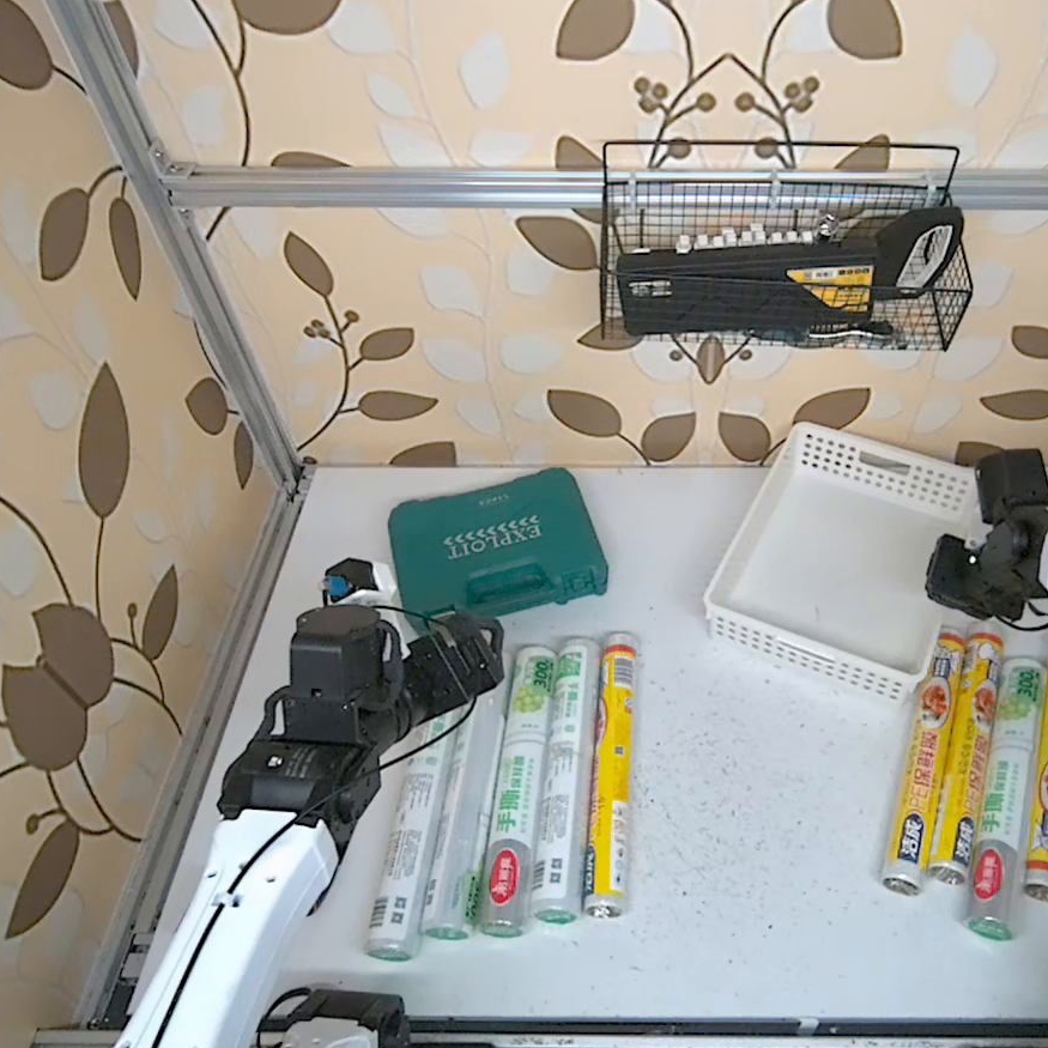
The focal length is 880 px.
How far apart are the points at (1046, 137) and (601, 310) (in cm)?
49.4
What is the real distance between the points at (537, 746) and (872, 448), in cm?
58.4
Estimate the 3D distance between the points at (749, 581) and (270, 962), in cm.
72.9
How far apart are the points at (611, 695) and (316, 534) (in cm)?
48.0
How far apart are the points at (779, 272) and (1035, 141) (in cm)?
32.8
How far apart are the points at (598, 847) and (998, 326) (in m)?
0.768
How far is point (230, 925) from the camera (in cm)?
47.6
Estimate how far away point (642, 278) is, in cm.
83.8
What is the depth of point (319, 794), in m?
0.540
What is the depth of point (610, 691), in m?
0.969
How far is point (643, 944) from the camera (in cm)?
84.0
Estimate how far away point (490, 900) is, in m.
0.822
